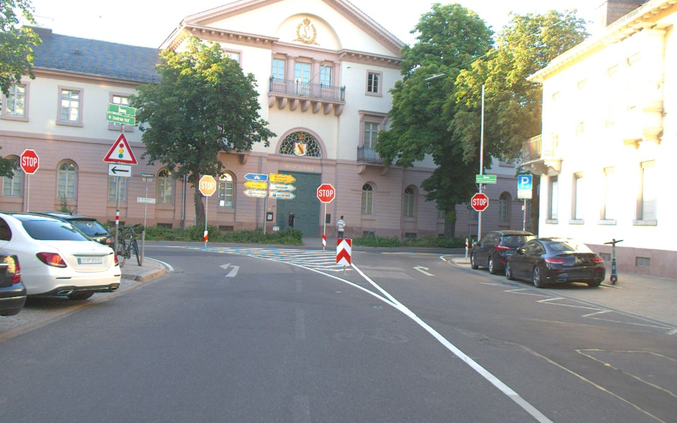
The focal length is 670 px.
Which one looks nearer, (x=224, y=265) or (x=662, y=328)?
(x=662, y=328)

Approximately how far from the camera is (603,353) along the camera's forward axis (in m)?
8.77

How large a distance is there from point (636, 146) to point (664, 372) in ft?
57.3

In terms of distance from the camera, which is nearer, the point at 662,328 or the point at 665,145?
the point at 662,328

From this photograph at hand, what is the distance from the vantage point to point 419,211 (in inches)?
2093

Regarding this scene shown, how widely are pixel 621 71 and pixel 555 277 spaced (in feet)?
29.0

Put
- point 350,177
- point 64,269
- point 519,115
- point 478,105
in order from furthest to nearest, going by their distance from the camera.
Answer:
point 350,177, point 478,105, point 519,115, point 64,269

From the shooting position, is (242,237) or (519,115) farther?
(242,237)

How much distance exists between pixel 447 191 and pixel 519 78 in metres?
12.5

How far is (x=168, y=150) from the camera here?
3899 cm

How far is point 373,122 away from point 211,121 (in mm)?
15274

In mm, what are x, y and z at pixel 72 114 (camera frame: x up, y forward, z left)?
(5793, 42149, 16724)

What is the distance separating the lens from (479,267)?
89.0 ft

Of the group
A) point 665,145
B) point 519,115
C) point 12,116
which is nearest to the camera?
point 665,145

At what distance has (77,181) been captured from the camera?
139ft

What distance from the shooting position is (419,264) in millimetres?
27510

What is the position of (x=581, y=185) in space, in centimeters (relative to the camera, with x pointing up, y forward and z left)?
(102, 2831, -1012)

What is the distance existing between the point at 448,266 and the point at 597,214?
605cm

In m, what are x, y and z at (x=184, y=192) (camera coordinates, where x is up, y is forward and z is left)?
(1.21, 44.95, 10.31)

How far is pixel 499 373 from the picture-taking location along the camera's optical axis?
7.21m

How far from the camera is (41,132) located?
41161 mm

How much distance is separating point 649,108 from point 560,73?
29.9 ft

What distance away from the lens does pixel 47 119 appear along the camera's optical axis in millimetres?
41336
